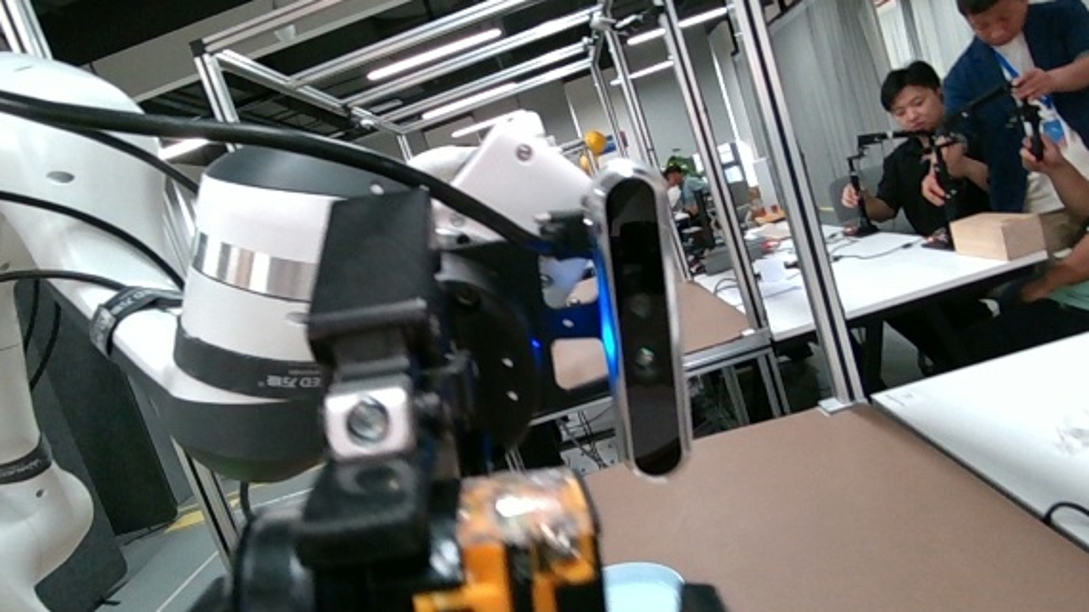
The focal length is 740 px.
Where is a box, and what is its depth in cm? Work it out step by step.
Pixel: (1002, 237)
Edge pixels: (952, 236), (1044, 236)
Span in pixels = 1044 - 952 = 92 px
Actual span: about 24.0 cm
Distance from the camera = focal length * actual span / span in pixels = 740 * 24.0 / 92 = 193.0 cm
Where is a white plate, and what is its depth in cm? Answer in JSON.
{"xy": [641, 590], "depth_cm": 88.7}
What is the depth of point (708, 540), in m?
0.973
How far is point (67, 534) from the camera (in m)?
0.723
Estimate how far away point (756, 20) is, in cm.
117.8
